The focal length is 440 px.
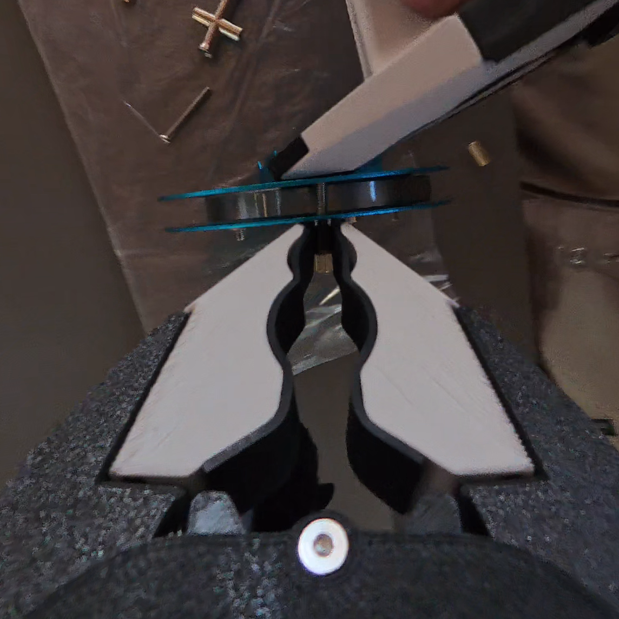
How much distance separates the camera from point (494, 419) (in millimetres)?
72

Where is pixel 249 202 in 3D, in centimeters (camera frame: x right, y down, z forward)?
(-1.9, -3.6, 14.1)

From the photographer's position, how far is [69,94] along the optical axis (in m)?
0.217

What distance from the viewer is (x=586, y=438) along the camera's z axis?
2.71 inches

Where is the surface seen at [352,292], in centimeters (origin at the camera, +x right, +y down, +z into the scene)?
(1.1, -0.5, 10.5)

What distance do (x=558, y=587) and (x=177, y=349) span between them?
0.068m

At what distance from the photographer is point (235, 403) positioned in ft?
0.250

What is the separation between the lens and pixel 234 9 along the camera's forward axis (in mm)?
218

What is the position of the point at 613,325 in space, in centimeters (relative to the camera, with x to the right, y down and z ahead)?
(19.1, 0.8, 26.5)

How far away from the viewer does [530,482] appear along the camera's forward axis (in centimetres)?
6.4

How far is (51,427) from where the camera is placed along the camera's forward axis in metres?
0.255

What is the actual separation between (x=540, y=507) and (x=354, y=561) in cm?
2.7

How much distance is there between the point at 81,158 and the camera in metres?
0.225

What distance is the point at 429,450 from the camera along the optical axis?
0.068 metres
